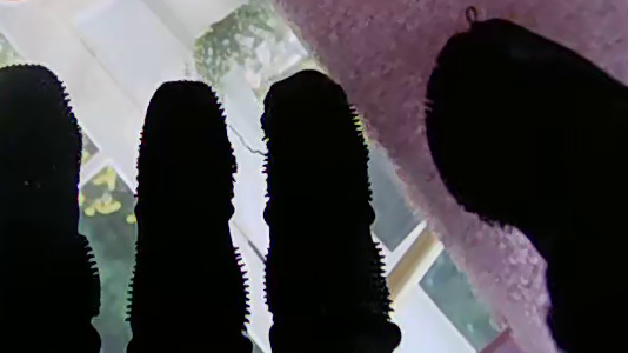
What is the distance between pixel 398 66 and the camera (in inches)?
4.19

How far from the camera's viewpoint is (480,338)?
62.4cm

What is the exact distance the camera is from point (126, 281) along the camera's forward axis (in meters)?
0.51

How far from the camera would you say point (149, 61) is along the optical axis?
0.52 m

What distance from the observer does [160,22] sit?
20.72 inches
